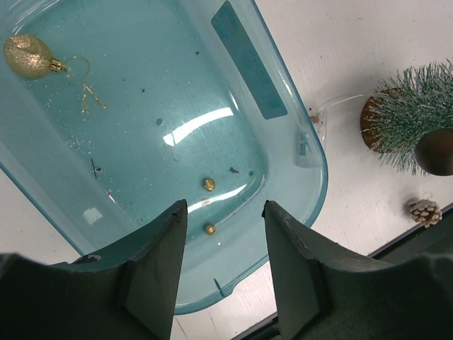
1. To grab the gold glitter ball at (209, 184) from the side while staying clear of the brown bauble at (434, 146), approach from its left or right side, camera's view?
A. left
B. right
A.
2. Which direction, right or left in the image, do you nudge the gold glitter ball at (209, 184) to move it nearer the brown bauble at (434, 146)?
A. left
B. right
B.
